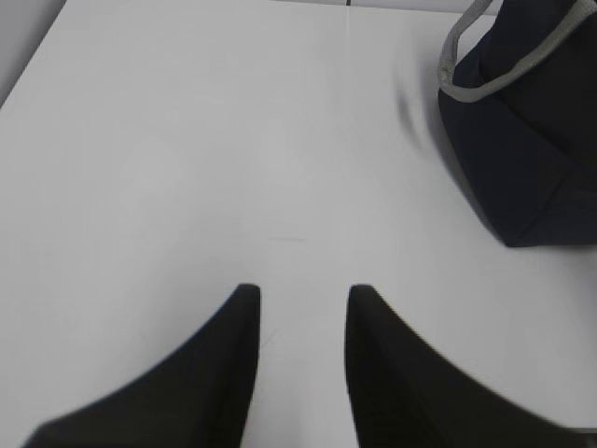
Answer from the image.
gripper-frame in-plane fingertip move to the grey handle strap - right: 13.6 cm and up: 4.3 cm
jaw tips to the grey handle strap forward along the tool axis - 35.1 cm
